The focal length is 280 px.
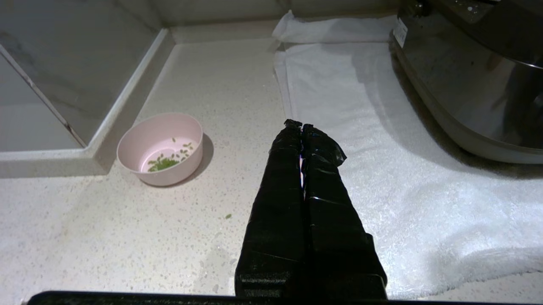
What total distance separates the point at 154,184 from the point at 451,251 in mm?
371

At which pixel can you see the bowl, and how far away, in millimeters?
[160, 148], 430 millimeters

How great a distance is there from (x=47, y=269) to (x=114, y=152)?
0.176 metres

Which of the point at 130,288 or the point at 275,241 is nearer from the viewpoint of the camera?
the point at 275,241

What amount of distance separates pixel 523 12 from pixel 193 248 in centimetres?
39.7

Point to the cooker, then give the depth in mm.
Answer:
(466, 84), 300 mm

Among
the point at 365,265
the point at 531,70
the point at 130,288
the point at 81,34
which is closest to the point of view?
the point at 365,265

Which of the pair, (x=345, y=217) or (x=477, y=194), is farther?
(x=477, y=194)

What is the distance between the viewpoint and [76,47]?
38.0 centimetres

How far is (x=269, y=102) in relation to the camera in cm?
49.3

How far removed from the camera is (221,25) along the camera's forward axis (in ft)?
2.155

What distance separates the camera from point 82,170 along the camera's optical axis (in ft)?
1.329

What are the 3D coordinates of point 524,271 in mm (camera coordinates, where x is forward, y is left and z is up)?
(281, -259, -117)

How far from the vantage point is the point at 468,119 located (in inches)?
12.23

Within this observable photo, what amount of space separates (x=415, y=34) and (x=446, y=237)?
0.279 metres

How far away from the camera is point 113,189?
1.290 feet

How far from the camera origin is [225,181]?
1.256 feet

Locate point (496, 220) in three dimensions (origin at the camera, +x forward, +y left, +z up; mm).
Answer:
(314, -259, -72)

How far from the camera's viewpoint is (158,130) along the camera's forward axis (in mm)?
428
